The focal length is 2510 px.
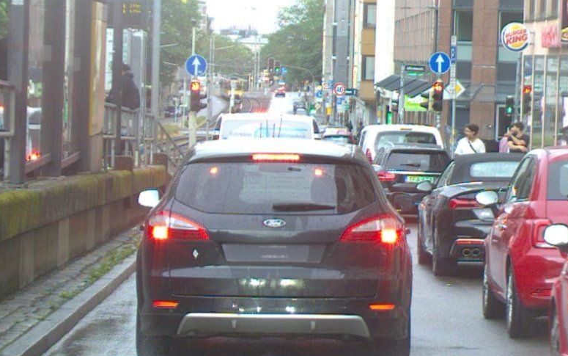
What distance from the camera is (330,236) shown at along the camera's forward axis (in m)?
15.3

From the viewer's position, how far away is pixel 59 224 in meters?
21.9

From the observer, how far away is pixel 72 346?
57.8 ft

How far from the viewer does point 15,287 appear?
1953 cm

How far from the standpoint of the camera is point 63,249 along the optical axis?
23.4 m

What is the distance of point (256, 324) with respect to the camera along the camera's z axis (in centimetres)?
1532

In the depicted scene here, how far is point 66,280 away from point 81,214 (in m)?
0.83

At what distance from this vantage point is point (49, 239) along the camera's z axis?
21903 millimetres

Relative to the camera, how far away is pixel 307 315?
15342 mm

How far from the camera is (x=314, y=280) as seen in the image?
15305mm

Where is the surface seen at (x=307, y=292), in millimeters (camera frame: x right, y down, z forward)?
(144, 692, 15294)

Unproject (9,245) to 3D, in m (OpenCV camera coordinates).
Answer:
(-1.99, 0.49, 18.31)

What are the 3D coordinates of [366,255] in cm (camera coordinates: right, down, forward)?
(50, 47, 1540)
